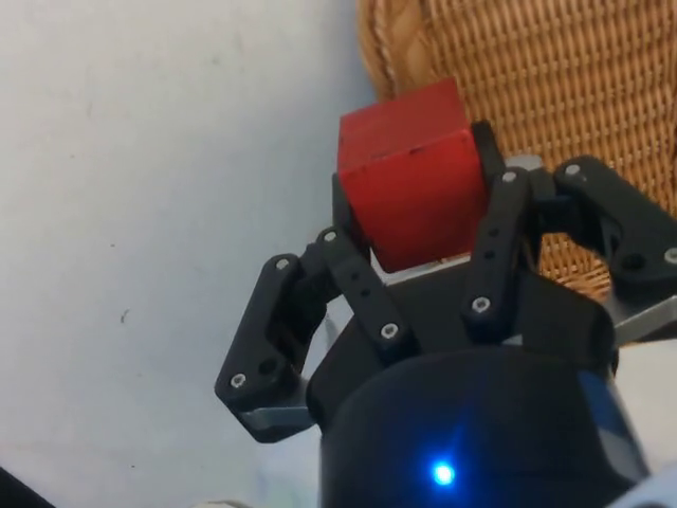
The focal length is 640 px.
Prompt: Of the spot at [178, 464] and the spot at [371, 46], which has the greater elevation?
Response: spot at [371, 46]

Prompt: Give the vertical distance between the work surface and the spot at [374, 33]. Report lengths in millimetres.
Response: 66

